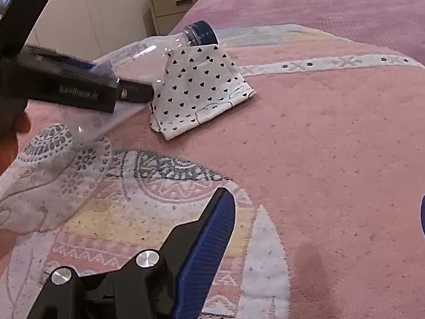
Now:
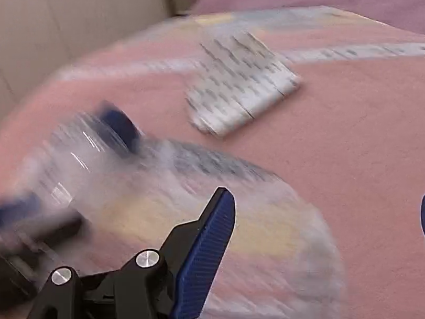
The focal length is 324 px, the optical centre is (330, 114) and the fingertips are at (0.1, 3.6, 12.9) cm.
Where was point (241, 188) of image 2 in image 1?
[202, 192]
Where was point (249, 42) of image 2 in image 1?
[214, 55]
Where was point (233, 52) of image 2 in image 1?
[196, 64]
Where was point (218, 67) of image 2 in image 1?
[180, 77]
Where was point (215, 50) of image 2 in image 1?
[180, 61]
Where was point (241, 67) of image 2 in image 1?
[202, 77]
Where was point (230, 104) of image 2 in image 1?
[189, 112]
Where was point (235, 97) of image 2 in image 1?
[193, 106]
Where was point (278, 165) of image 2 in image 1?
[233, 170]
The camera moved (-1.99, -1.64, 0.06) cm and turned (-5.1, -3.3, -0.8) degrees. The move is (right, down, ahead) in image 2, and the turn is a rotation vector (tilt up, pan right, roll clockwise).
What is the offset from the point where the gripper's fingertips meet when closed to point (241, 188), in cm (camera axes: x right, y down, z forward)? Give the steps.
Match in image 1: (202, 192)
Lens distortion: too large to triangulate
Depth by eye ~ 20.2 cm
Right of the camera ~ -5.8 cm
Down from the camera ~ 4.8 cm
From the fingertips = (right, down, depth) - fingertips = (-5.8, 4.8, 20.2) - (0.1, 3.6, 12.9) = (-5.9, 1.2, 7.3) cm
Would the fingertips close on that exact spot? no
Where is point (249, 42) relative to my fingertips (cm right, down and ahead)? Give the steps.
Match in image 1: (214, 55)
Lens distortion: too large to triangulate
Depth by eye ~ 27.1 cm
Right of the camera ~ -7.1 cm
Down from the camera ~ -6.3 cm
From the fingertips = (right, down, depth) - fingertips = (-7.1, -6.3, 27.1) - (0.1, 3.6, 12.9) = (-7.2, -9.9, 14.2) cm
Would the fingertips close on that exact spot? no
